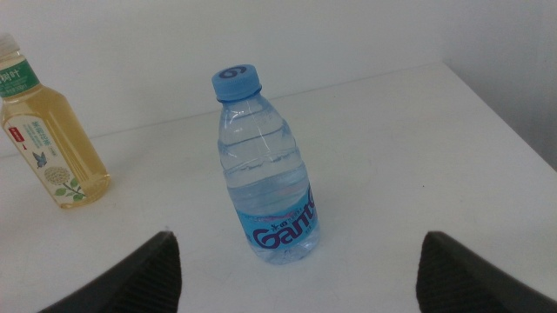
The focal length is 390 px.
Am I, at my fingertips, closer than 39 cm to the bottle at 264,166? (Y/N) Y
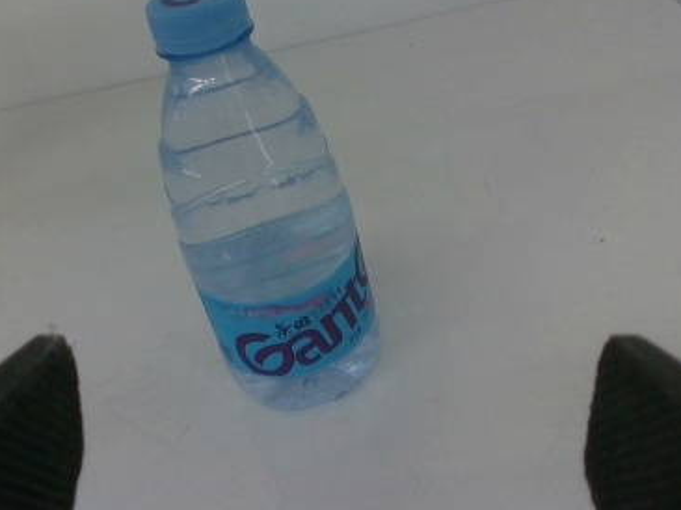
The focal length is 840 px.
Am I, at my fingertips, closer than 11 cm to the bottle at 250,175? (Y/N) N
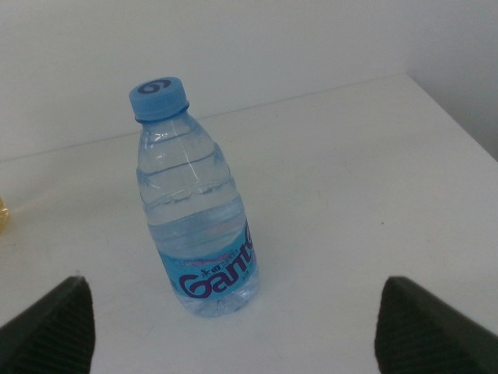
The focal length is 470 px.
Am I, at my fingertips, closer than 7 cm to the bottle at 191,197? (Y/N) N
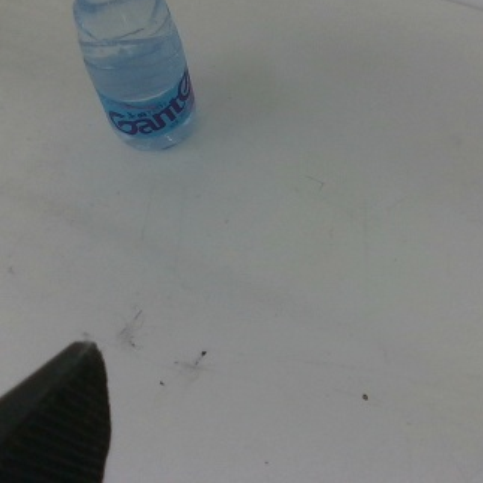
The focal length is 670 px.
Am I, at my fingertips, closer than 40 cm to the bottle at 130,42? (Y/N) Y
